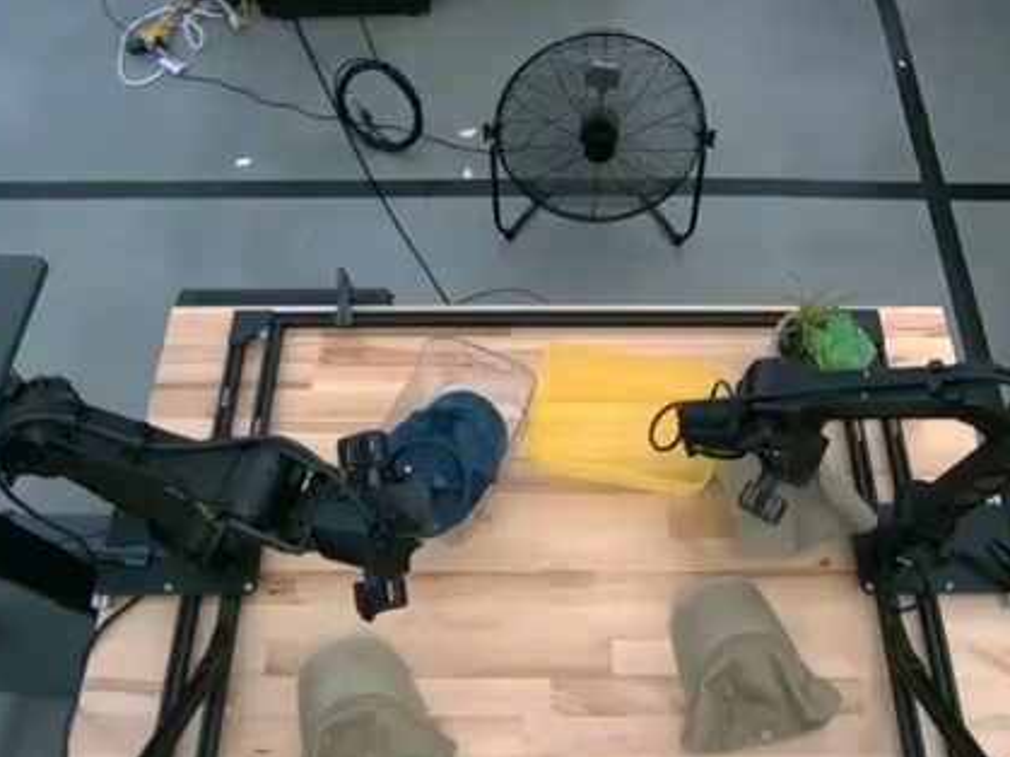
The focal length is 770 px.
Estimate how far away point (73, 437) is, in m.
0.625
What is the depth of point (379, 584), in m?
0.751
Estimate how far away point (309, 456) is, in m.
0.656
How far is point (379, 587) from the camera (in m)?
0.751
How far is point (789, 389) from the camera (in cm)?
75.4
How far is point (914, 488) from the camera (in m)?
0.911
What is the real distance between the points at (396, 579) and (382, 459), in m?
0.121
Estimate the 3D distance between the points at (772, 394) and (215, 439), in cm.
51.2
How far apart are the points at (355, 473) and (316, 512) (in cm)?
15.3
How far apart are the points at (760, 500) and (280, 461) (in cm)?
55.6
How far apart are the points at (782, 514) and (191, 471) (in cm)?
63.8
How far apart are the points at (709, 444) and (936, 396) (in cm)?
24.3
